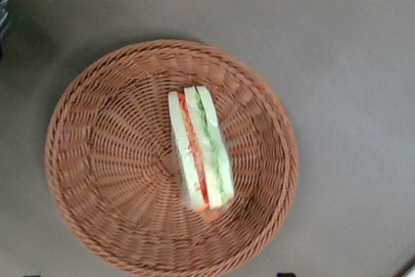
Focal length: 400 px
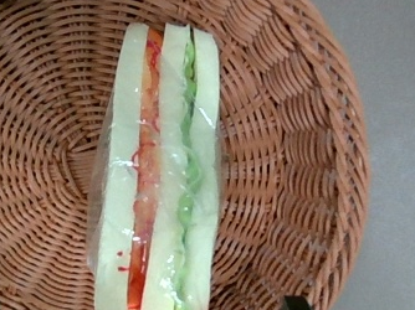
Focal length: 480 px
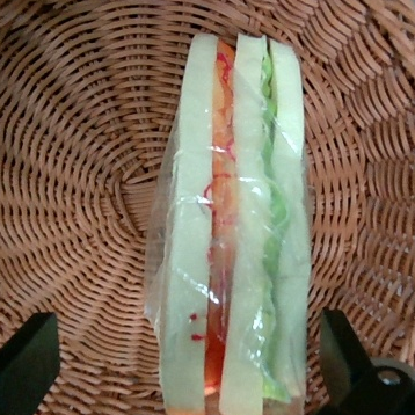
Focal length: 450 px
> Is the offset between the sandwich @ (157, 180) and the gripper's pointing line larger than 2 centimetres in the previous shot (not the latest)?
Yes
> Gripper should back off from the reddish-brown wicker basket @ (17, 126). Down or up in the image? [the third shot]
Down
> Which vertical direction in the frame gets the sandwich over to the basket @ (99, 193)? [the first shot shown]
Down
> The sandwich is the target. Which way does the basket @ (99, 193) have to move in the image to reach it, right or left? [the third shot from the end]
Right
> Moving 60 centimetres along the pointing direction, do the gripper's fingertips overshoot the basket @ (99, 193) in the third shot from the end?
Yes
